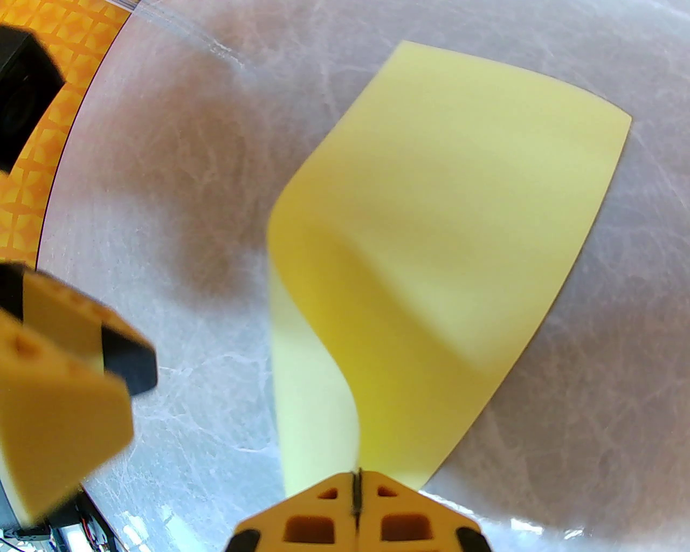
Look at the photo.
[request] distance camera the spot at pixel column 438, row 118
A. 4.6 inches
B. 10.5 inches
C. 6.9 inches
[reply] A.
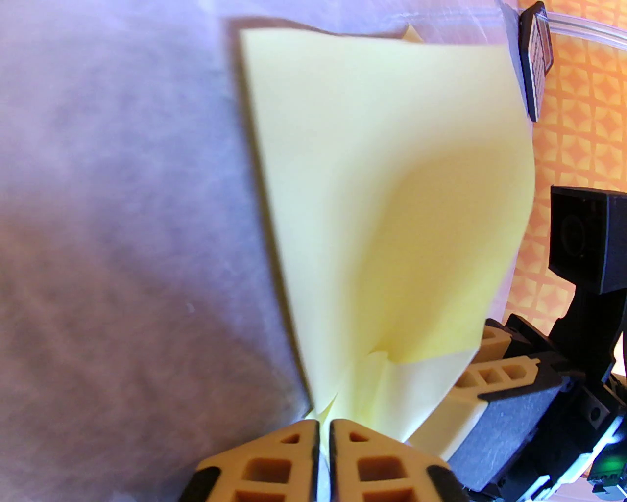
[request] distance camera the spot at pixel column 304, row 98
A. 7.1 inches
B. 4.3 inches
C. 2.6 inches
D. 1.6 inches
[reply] C.
